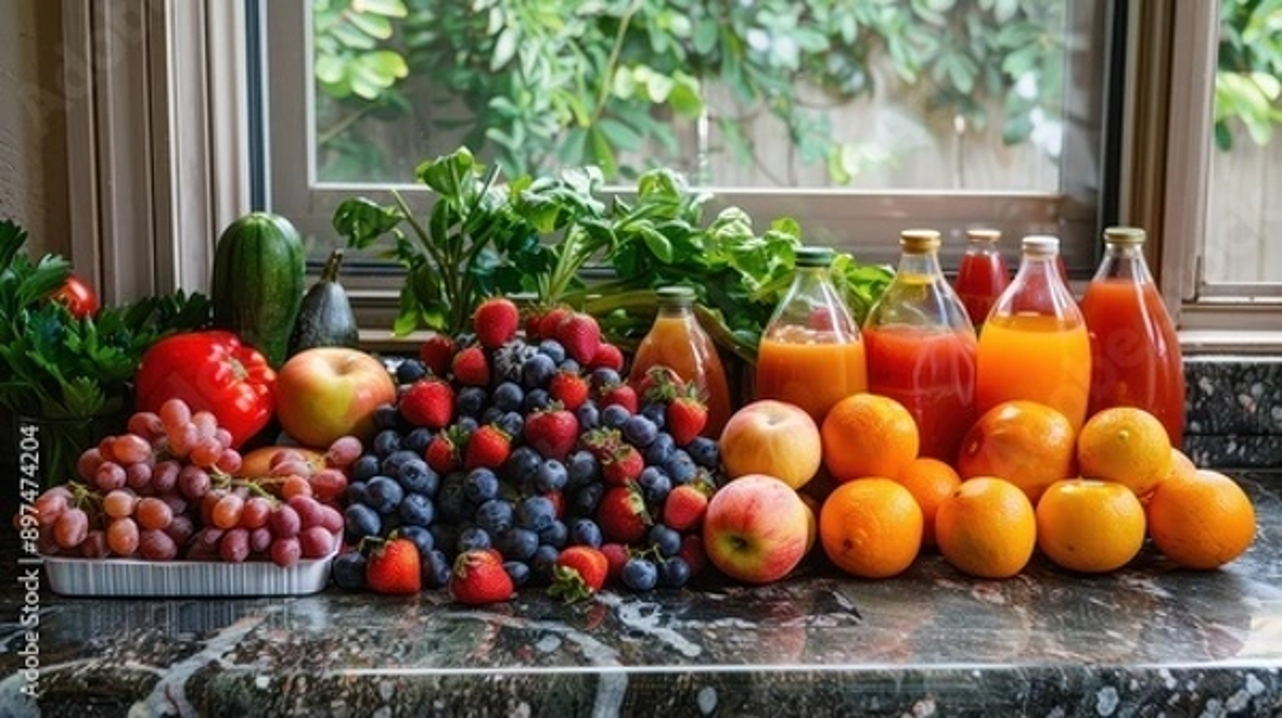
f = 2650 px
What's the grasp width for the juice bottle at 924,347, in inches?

2.9 in

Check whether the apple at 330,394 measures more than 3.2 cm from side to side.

yep

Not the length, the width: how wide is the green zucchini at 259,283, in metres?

0.066 m

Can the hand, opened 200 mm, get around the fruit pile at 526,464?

nope

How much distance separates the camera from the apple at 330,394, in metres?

1.830 m

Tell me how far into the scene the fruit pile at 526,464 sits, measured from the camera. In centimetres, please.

176.7 cm

